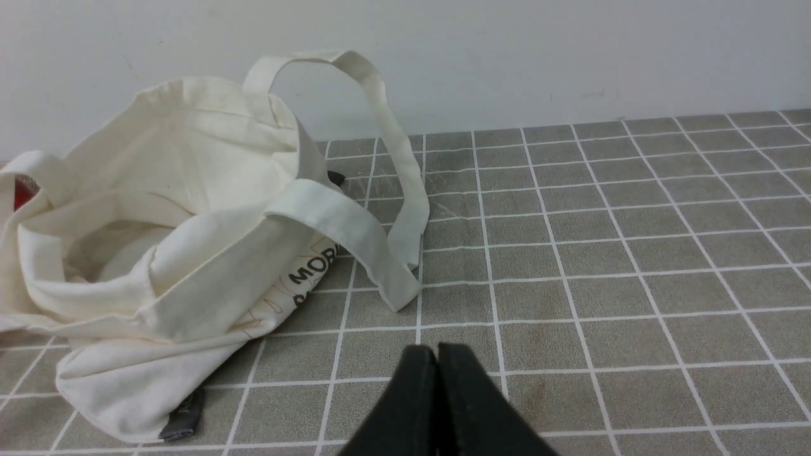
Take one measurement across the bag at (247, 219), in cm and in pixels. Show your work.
Actual size ~ 30.0 cm
Edges: (33, 331), (407, 137)
Size in pixels = sqrt((407 - 33)**2 + (331 - 137)**2) = 421 px
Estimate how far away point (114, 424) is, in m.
0.308
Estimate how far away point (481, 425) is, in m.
0.083
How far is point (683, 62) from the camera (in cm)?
53.8
